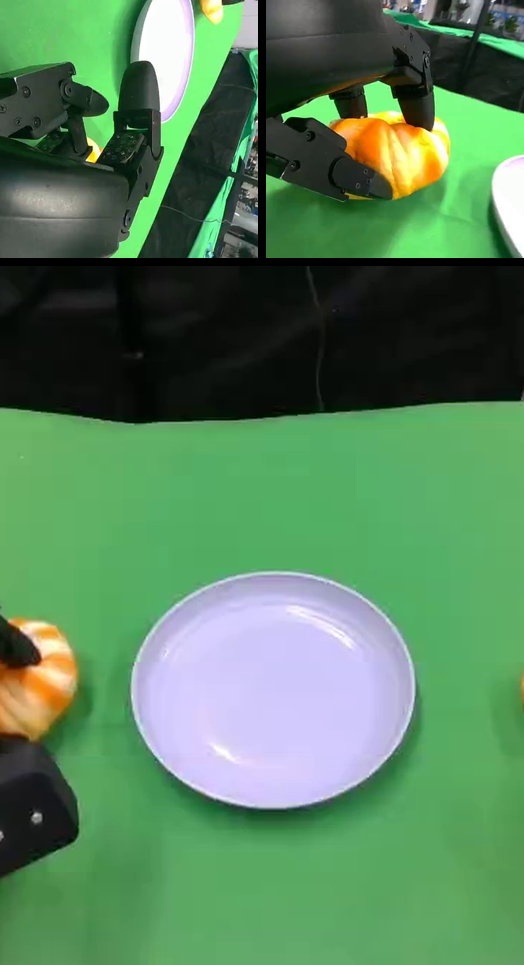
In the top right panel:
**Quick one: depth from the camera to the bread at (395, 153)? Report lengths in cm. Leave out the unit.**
12.7

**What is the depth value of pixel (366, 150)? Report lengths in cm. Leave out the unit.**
12.2

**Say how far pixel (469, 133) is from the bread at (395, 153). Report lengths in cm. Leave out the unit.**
20.0

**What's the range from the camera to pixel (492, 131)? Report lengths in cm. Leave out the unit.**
31.3

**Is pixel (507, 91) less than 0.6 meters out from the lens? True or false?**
False.

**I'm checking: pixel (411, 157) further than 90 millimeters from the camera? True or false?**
True.

